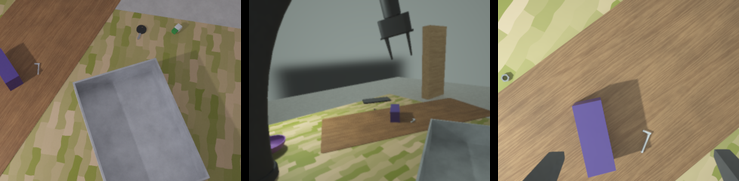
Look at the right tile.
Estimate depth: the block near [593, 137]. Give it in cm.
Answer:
Roughly 31.6 cm.
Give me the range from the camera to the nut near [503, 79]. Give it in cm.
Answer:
Roughly 34.5 cm.
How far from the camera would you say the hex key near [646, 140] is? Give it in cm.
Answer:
Roughly 36.4 cm.
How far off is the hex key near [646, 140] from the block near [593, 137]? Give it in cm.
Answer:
Roughly 8.7 cm.
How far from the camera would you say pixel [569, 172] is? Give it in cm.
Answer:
Roughly 36.1 cm.
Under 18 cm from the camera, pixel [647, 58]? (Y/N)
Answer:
N.
